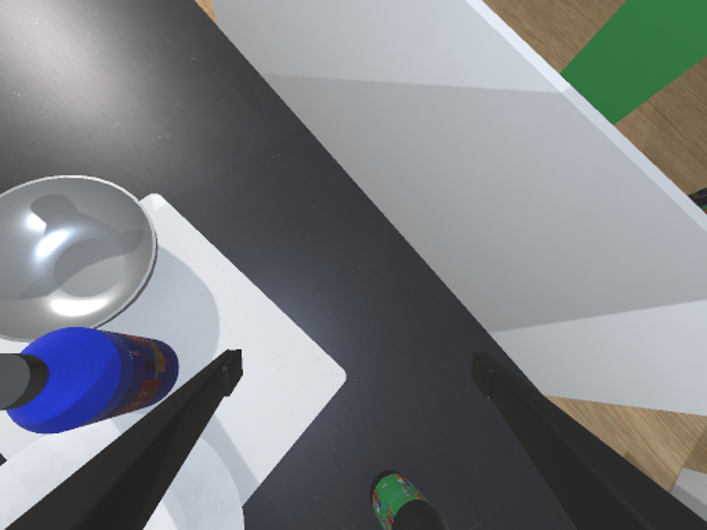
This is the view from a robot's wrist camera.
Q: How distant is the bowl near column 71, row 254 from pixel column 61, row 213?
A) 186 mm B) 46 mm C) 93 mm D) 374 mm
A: B
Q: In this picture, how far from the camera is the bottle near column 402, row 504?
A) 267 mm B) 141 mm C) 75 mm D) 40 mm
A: A
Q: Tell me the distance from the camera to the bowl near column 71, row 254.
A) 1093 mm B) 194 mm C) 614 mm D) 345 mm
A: D
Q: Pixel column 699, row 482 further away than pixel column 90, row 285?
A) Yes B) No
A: A
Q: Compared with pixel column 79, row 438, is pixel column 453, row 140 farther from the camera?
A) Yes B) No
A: A
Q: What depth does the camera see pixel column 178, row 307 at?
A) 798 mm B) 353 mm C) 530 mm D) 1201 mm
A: B
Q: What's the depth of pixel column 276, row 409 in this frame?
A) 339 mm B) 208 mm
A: A
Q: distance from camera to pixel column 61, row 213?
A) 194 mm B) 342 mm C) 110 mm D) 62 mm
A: B
